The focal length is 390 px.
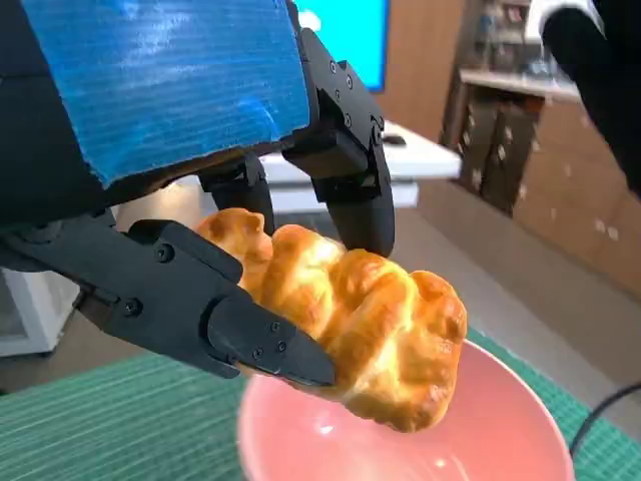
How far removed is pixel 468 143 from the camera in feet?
9.750

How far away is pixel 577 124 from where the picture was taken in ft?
6.842

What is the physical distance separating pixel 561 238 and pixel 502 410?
2.259 m

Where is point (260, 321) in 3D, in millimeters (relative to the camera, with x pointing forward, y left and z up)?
(111, 16, -22)

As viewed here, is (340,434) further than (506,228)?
No

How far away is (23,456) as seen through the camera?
30.4 centimetres

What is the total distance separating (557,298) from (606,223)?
0.504 metres

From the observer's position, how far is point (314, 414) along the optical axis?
11.52 inches

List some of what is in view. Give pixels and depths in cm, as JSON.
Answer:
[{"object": "bread", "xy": [361, 321], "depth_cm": 14.2}]

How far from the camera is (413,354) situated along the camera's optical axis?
14.8 centimetres

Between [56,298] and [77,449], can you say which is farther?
[56,298]

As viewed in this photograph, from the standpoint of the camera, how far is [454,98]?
3095 millimetres

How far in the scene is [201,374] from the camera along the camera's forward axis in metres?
0.392

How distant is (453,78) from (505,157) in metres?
0.878

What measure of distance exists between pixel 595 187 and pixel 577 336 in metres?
0.871

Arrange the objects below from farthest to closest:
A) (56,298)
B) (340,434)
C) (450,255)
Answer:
(450,255)
(56,298)
(340,434)

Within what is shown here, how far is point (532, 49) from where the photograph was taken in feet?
8.674

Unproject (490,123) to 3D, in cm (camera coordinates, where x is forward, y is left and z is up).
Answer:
(275.0, -120.5, 84.0)
